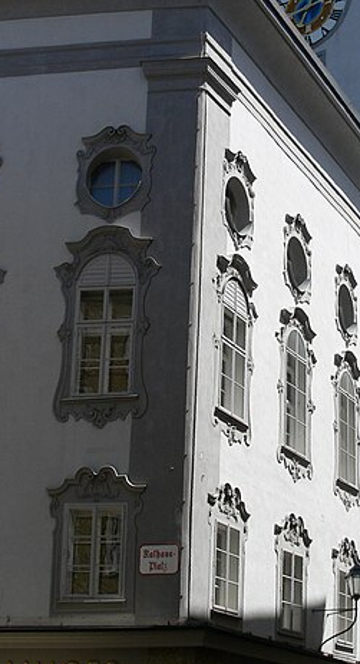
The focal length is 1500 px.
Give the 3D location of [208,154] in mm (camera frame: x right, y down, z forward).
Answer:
(512, -3187, 26748)

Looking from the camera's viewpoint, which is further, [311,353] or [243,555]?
[311,353]

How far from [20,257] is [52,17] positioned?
472 cm

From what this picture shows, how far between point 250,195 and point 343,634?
10464mm

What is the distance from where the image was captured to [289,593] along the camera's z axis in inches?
1184

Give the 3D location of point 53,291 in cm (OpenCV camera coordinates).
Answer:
(-220, -70, 2625)

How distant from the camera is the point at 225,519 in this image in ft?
86.1

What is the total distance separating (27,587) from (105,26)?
1020cm

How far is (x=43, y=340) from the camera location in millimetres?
26042

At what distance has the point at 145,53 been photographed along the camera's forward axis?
89.0ft

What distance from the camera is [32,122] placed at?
89.6 ft

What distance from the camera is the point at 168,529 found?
24.5 metres

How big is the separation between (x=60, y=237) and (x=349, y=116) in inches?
419

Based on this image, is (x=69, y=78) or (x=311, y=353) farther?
(x=311, y=353)

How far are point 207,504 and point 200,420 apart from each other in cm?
139

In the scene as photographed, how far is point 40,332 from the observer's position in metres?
26.1

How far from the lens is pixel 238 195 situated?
28.7 meters

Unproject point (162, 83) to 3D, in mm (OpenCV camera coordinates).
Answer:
(-316, -4488, 26951)

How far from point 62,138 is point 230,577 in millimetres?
8384

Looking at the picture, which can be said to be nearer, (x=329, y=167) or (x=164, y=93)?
(x=164, y=93)

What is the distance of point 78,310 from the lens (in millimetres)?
26116
